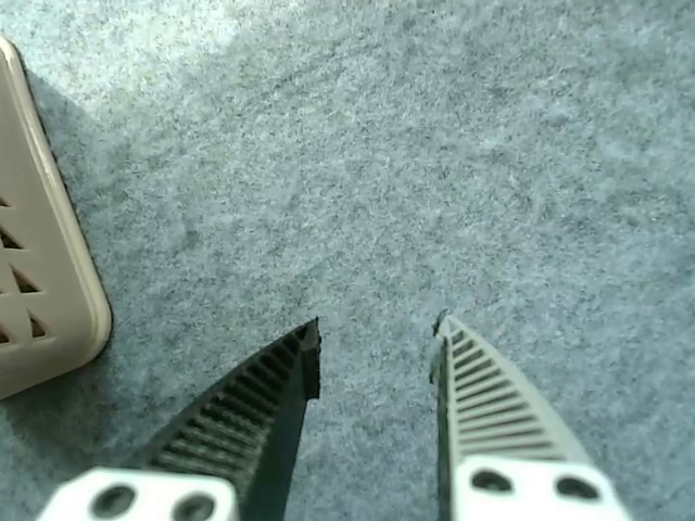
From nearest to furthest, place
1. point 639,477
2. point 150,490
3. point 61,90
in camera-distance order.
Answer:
1. point 150,490
2. point 639,477
3. point 61,90

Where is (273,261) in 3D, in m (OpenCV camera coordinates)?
(-0.028, 0.000, 0.184)

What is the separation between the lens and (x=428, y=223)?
0.177 metres

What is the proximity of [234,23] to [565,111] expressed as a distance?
12.7 centimetres

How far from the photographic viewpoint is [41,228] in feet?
0.586

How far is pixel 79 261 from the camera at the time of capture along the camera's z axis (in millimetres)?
189

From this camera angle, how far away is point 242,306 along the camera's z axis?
185 mm

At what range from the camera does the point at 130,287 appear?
19.1 centimetres

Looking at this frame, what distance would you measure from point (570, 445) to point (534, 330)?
0.303 ft

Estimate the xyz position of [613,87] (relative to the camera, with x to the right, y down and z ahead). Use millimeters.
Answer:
(92, -60, 171)

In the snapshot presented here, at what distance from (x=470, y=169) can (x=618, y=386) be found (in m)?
0.090

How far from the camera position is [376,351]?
17.8cm

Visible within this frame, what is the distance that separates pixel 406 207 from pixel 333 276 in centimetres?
3.7

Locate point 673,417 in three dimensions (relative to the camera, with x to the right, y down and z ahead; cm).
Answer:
(11.0, 5.3, 16.5)

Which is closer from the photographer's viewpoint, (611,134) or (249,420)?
(249,420)

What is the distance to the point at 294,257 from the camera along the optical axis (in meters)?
0.182

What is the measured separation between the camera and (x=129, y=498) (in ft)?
0.239

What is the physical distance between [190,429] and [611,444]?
0.472ft

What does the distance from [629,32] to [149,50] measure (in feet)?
0.582

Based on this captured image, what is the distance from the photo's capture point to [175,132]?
0.190m

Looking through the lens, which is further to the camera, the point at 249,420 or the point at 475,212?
the point at 475,212

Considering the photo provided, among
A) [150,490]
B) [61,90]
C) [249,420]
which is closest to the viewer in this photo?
[150,490]

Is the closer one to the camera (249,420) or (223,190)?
(249,420)
